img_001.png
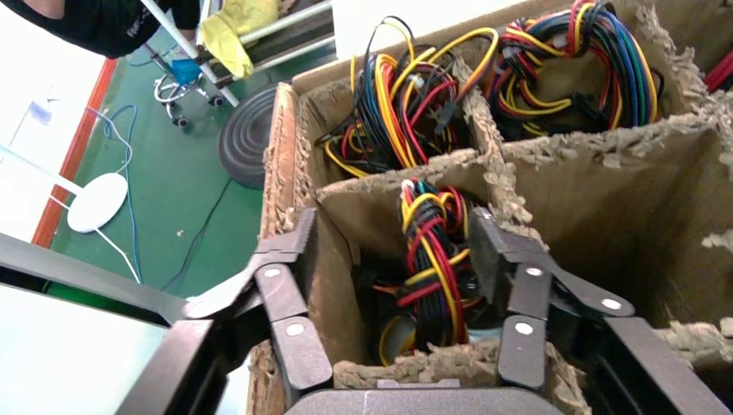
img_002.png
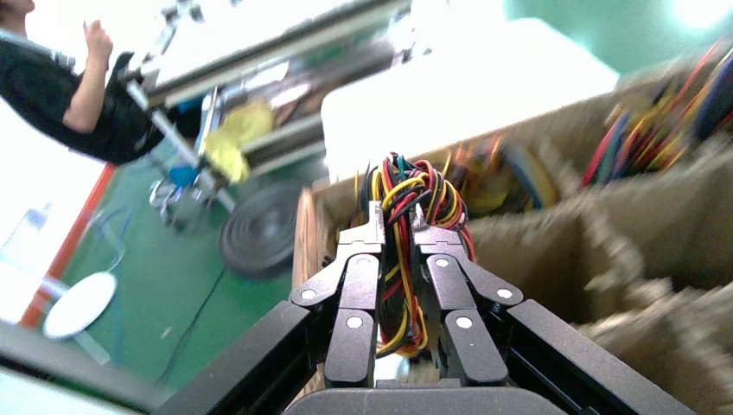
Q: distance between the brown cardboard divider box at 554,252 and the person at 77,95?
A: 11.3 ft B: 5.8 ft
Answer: B
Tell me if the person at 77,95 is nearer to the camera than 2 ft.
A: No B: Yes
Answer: A
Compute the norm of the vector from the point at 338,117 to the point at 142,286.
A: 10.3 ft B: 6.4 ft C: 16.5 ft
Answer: B
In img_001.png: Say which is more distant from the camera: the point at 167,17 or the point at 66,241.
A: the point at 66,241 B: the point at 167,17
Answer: A
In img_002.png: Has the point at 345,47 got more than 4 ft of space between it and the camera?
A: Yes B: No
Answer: A
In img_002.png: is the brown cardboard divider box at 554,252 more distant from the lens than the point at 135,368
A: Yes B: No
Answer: B
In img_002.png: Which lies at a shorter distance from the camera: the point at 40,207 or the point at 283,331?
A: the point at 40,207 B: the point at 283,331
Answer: B
